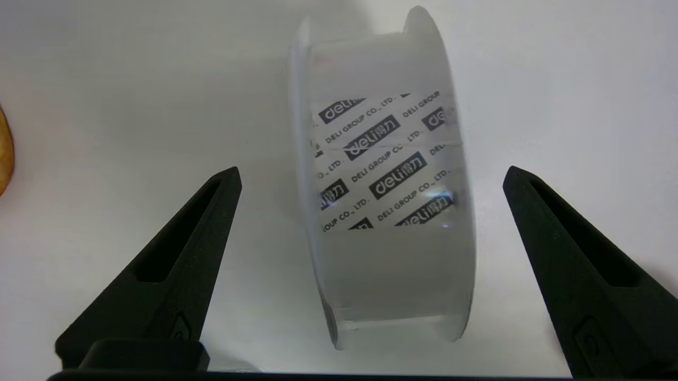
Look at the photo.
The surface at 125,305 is 11.5 cm above the work surface.
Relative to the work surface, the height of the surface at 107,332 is 12.1 cm.
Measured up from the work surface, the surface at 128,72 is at 0.0 cm.
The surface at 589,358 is 11.1 cm above the work surface.
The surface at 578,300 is 10.4 cm above the work surface.
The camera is 17.2 cm above the work surface.
